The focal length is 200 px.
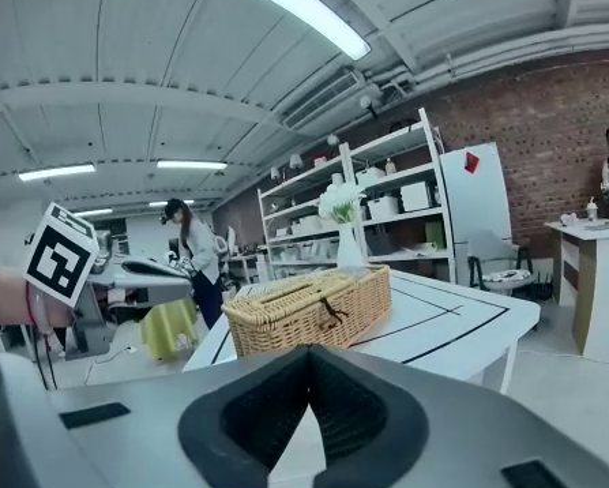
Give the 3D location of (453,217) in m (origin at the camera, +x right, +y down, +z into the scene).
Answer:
(1.377, -0.247, 1.646)

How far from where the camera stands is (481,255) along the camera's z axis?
4.537ft

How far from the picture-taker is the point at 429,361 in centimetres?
21.9

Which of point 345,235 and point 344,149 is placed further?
point 344,149

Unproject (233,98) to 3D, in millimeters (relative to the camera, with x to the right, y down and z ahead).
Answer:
(-951, -1932, 2327)

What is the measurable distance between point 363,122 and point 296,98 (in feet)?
3.417

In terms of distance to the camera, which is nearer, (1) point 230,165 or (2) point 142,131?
(2) point 142,131

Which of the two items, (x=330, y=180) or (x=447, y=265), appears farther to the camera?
(x=330, y=180)

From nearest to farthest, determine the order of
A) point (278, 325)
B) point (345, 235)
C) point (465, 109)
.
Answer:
point (278, 325) → point (345, 235) → point (465, 109)

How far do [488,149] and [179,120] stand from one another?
3.710 metres

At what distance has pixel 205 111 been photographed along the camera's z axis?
2.188 m

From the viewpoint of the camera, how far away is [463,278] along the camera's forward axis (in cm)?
164.1

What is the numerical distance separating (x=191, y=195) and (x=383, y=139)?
4916 mm

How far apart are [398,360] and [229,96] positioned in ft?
10.213

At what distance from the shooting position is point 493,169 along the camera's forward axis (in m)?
1.317

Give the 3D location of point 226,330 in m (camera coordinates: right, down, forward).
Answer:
(-0.183, 0.204, 0.447)

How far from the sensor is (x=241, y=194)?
5.577 meters

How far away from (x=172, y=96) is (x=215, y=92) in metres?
0.541

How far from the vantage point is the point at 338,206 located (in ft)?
2.229

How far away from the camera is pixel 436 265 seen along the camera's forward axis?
2280 mm

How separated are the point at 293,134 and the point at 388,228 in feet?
8.136

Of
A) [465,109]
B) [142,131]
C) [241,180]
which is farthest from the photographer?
[241,180]

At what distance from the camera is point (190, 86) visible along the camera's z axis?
188.9 centimetres
